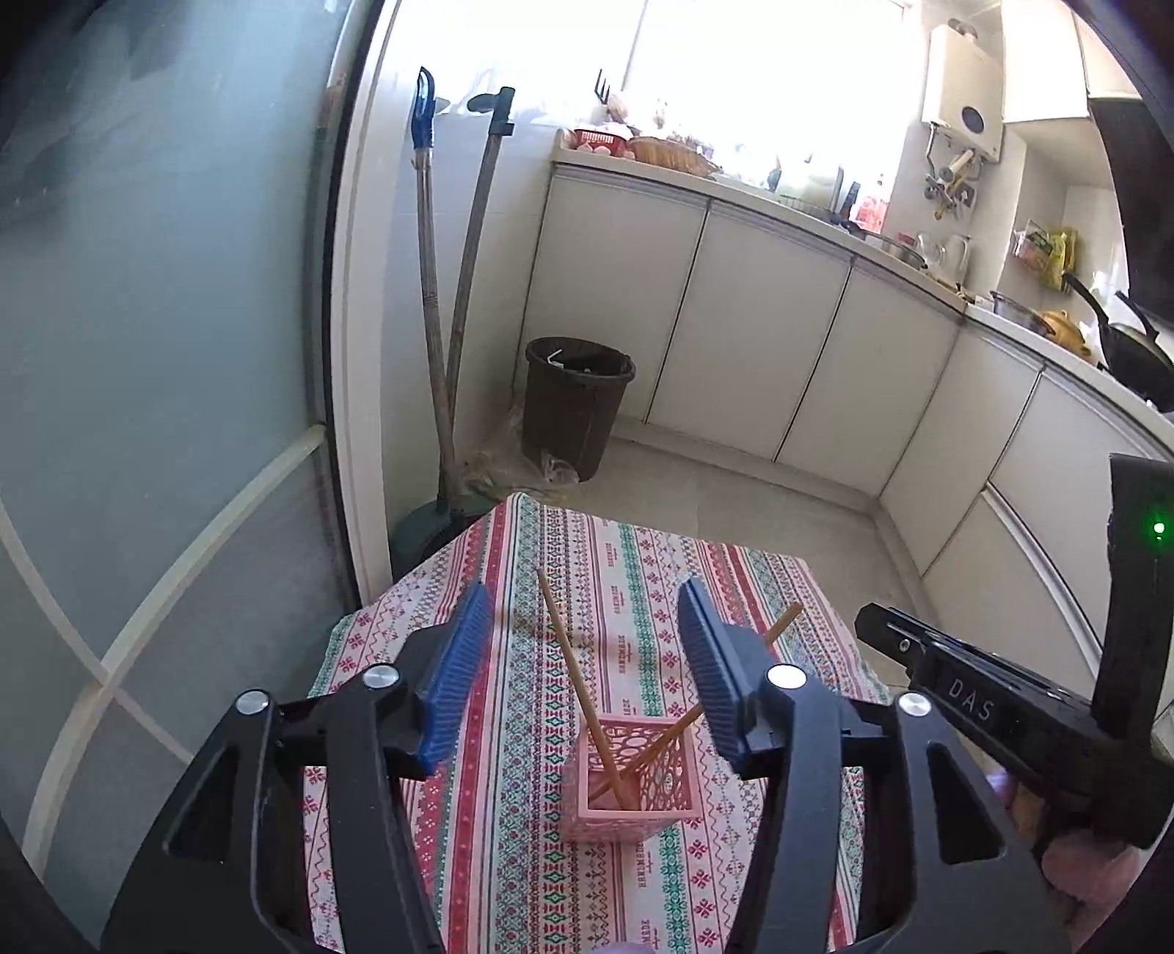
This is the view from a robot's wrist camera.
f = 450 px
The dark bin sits 97 cm from the camera.
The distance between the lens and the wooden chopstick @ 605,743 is 26 cm.
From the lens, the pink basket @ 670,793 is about 25 cm away.
